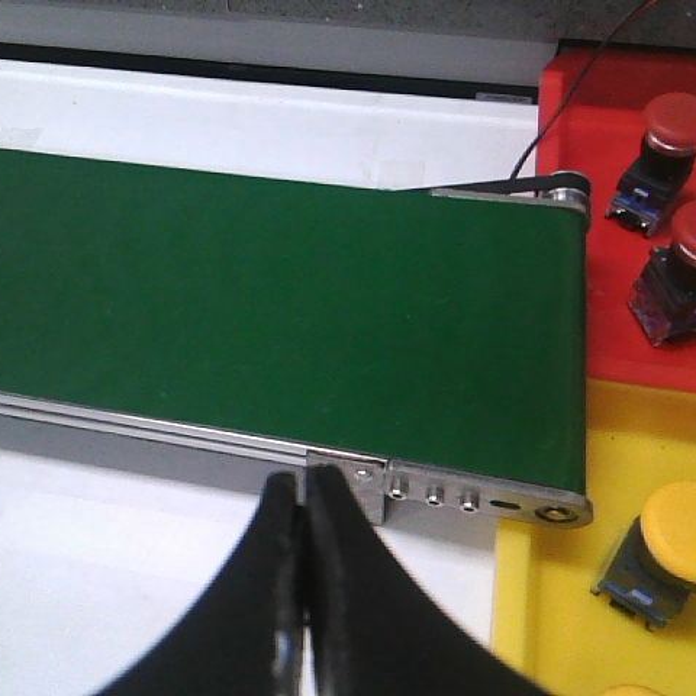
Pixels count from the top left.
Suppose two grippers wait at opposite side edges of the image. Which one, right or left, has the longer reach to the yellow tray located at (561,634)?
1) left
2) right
1
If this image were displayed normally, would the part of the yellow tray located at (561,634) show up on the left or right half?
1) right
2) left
1
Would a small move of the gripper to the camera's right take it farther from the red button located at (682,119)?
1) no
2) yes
1
